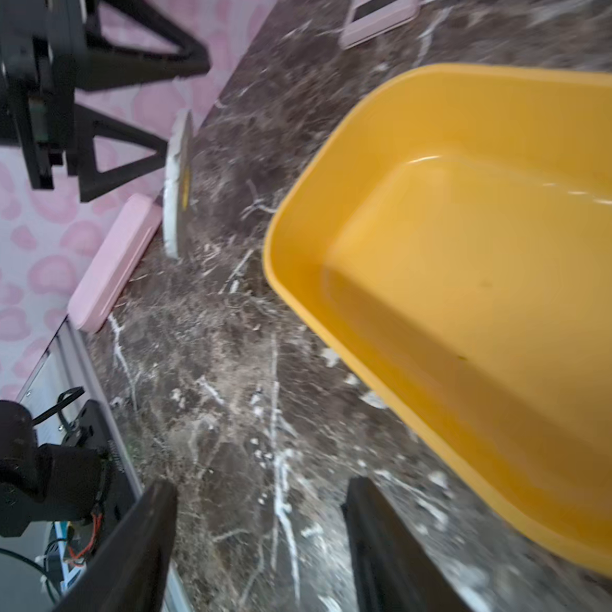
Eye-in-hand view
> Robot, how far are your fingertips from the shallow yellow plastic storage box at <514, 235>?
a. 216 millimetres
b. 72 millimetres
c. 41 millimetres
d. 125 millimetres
a
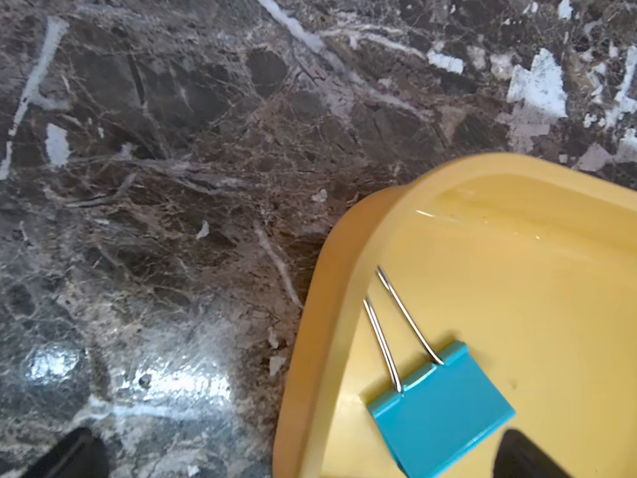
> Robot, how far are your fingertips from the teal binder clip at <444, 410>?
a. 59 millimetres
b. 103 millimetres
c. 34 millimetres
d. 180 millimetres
b
